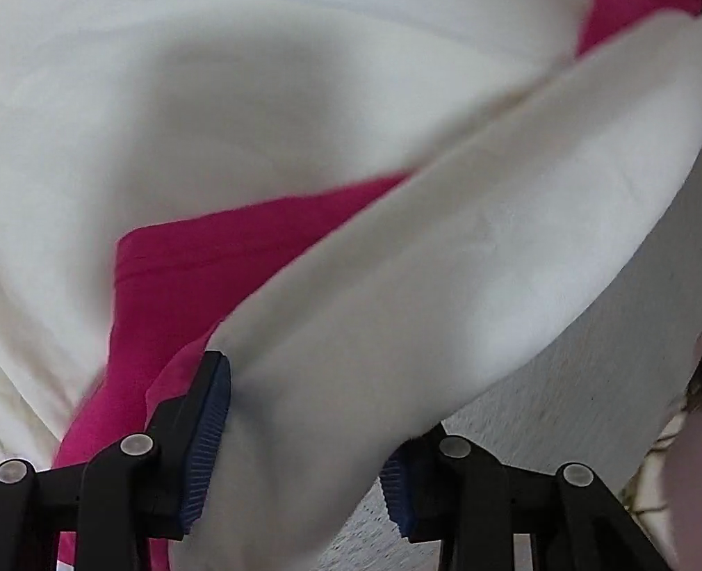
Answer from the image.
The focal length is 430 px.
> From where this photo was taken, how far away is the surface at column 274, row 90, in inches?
The z-distance from the camera to the surface at column 274, row 90 is 7in.
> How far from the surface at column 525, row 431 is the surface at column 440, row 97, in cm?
Between the surface at column 440, row 97 and the surface at column 525, row 431, the distance is 17cm.
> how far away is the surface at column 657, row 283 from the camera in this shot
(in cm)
The z-distance from the camera to the surface at column 657, row 283 is 21cm.
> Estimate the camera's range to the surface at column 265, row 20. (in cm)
The surface at column 265, row 20 has a depth from the camera of 18cm.
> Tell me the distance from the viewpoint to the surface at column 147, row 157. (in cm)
The surface at column 147, row 157 is at a depth of 18cm.
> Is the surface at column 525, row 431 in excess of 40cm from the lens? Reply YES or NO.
NO
